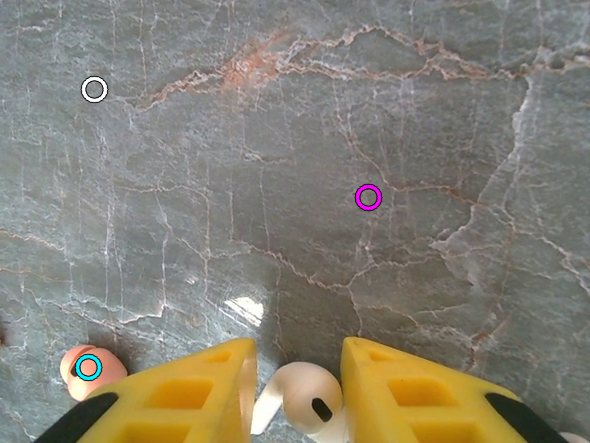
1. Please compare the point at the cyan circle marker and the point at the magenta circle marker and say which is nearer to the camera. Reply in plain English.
Pretty sure it's the point at the magenta circle marker.
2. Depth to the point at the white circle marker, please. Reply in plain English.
10.4 cm or so.
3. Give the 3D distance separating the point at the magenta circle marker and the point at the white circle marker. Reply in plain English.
It's about 8.5 cm.
